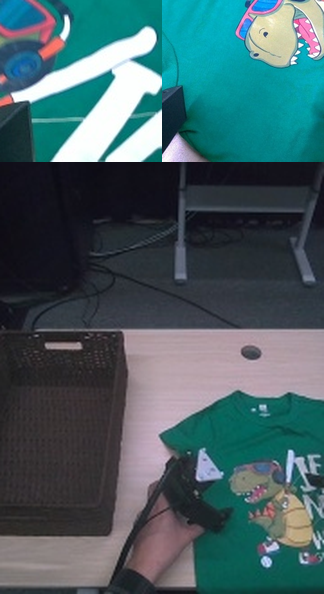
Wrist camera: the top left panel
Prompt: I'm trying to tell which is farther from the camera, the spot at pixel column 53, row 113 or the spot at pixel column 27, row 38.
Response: the spot at pixel column 27, row 38

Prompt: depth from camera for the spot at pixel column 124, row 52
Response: roughly 13 cm

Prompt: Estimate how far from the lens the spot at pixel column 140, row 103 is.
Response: roughly 12 cm

